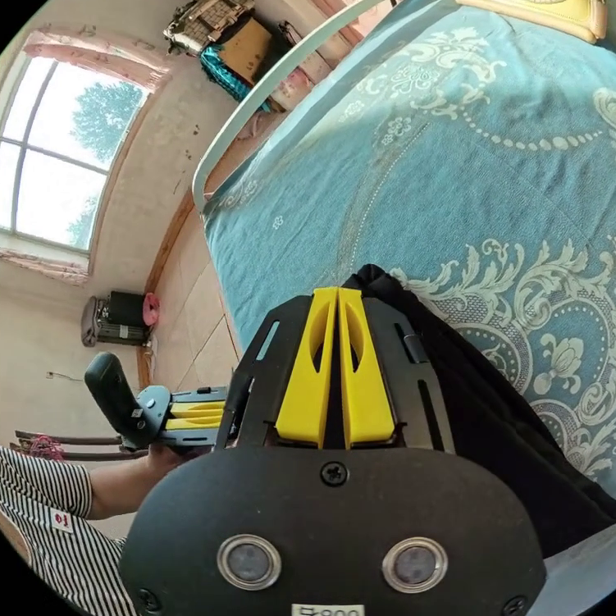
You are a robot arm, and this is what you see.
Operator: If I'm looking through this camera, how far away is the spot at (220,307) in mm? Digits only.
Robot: 2022
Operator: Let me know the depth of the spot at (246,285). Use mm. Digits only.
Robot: 447
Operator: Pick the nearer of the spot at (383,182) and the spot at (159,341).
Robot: spot at (383,182)
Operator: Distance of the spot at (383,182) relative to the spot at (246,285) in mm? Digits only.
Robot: 309
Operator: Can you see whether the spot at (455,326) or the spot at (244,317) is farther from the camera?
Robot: spot at (244,317)
